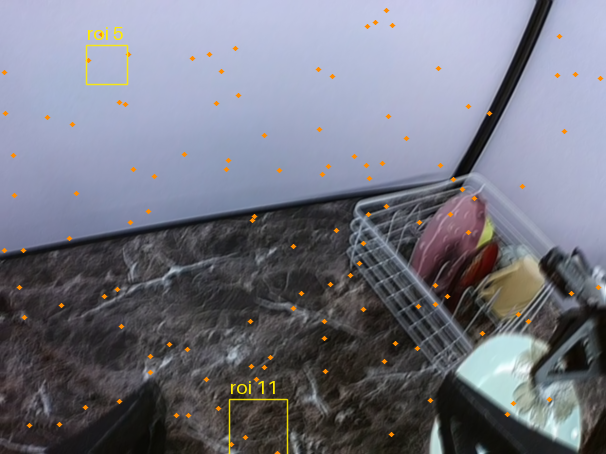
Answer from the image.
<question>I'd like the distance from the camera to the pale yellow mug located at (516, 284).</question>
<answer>Depth: 17.9 inches.</answer>
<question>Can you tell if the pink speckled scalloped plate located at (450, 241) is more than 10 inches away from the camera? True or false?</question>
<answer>true</answer>
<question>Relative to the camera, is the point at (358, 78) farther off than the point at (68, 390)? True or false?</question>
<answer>true</answer>
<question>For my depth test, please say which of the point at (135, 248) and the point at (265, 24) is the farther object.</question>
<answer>The point at (135, 248) lies farther out.</answer>
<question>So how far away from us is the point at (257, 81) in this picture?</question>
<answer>It's roughly 17.5 inches from the lens.</answer>
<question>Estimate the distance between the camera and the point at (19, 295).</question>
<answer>Looks like 14.4 inches.</answer>
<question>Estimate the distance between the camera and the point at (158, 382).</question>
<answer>That's 13.6 inches.</answer>
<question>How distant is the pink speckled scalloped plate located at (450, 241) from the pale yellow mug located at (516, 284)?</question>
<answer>roughly 5.9 inches</answer>
